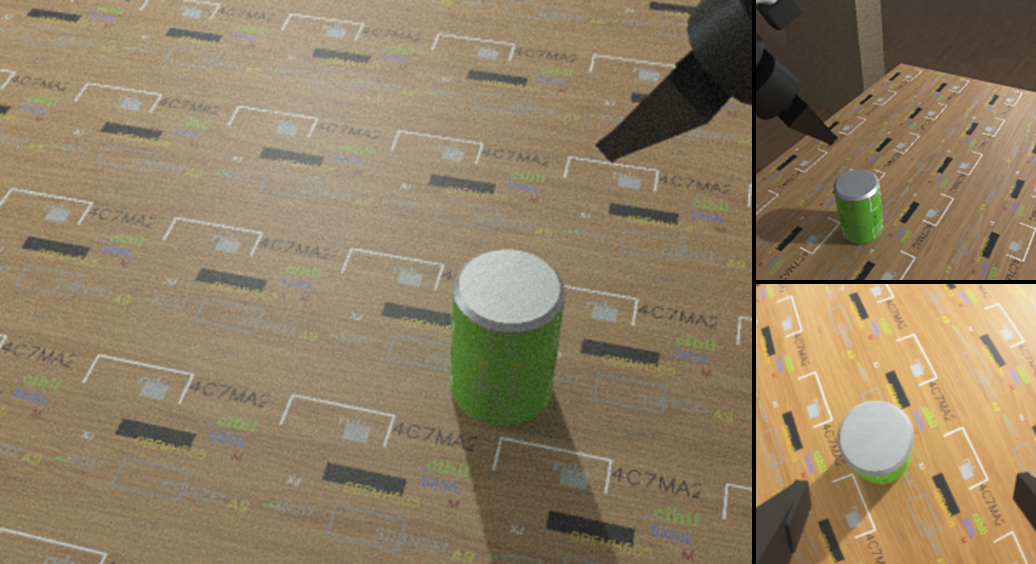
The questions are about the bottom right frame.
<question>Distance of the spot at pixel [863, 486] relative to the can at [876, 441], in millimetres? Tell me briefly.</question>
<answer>Looks like 118 mm.</answer>
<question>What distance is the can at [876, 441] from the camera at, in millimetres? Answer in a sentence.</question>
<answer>It's roughly 291 mm from the lens.</answer>
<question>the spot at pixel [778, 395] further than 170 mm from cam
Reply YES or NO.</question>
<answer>YES</answer>
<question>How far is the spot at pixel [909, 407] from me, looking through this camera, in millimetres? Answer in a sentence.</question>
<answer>It's about 415 mm away.</answer>
